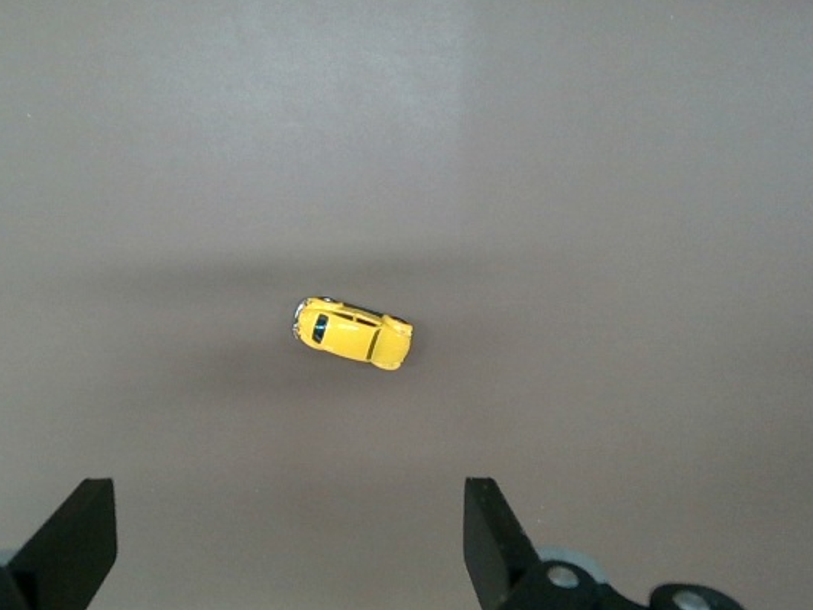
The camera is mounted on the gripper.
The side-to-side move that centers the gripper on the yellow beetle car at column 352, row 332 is 0.030 meters to the right.
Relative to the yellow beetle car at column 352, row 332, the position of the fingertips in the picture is lower.
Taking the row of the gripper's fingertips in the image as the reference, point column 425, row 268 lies above it.
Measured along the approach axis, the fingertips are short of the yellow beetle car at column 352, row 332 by 0.358 meters.
